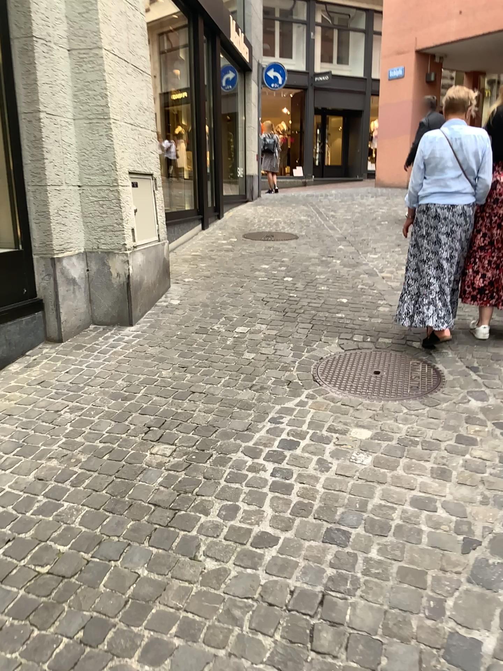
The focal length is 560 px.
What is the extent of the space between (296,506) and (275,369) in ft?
4.09

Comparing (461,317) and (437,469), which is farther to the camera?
(461,317)

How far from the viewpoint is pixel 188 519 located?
2.06 metres

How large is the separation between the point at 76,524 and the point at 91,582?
31cm

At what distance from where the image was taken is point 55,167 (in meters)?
3.60

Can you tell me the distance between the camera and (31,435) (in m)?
2.65

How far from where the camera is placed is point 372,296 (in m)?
4.63

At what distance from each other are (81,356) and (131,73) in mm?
2129

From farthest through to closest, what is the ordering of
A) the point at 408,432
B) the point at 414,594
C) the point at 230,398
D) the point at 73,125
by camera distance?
1. the point at 73,125
2. the point at 230,398
3. the point at 408,432
4. the point at 414,594

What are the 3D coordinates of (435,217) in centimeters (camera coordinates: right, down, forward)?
(111, -67, 337)

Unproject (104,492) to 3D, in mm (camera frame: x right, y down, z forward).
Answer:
(-578, 653, 2217)

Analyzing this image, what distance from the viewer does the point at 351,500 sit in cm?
211

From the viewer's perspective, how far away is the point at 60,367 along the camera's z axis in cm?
339

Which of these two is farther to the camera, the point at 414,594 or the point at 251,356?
the point at 251,356

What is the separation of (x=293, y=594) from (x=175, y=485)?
72cm

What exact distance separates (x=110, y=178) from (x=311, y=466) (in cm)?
262

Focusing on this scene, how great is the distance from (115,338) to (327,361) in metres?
1.47

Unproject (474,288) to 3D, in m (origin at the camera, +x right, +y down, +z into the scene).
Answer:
(1.45, -0.26, 3.62)

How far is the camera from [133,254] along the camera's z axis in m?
4.18

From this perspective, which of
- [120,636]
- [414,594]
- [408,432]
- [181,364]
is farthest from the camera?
[181,364]

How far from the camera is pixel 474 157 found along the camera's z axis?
3.26m

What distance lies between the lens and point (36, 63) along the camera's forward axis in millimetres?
3396

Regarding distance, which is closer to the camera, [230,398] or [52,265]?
[230,398]
